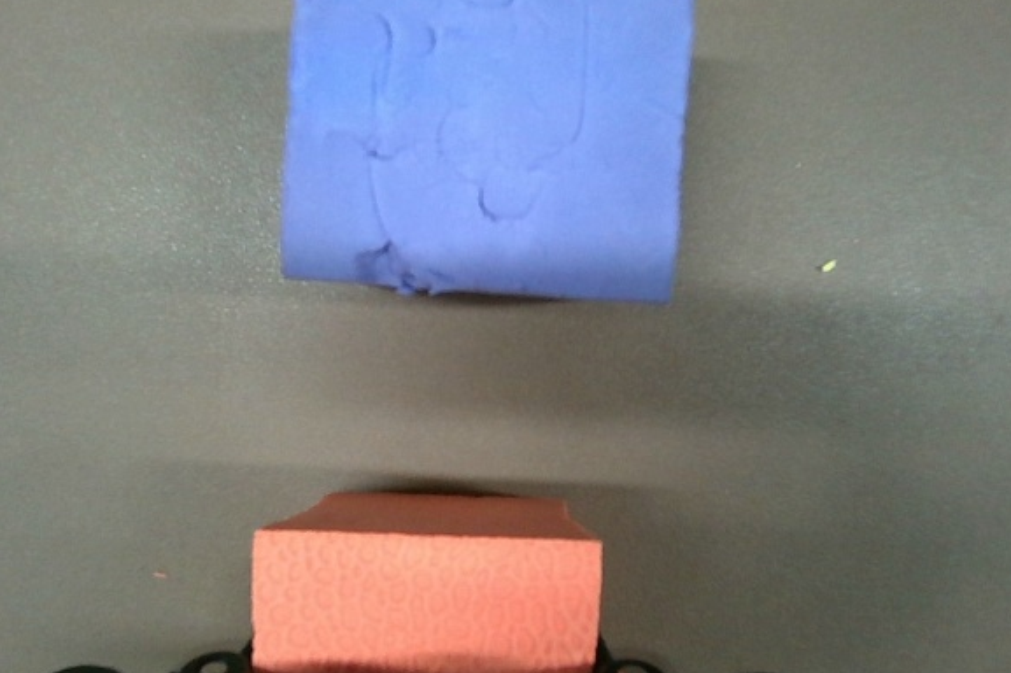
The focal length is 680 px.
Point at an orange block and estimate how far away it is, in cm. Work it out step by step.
Position in the image: (428, 624)
Edge pixels: (254, 643), (596, 643)
Size in pixels = 596 - 254 = 342 px
True size ~ 6.0 cm
Distance = focal length * true size / size in pixels = 680 * 6.0 / 342 = 11.9 cm
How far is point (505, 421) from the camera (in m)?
0.168
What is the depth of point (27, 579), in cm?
17.6
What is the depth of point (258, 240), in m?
0.164
